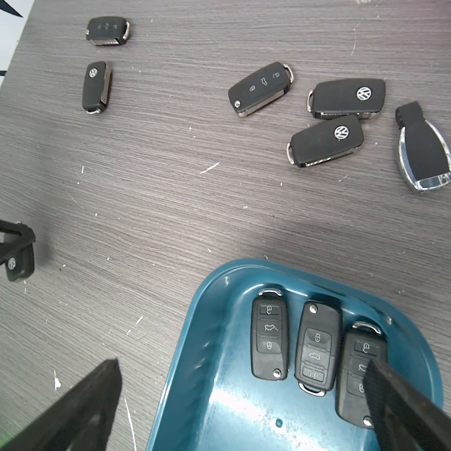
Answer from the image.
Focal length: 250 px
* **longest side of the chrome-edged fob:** 2.9 inches
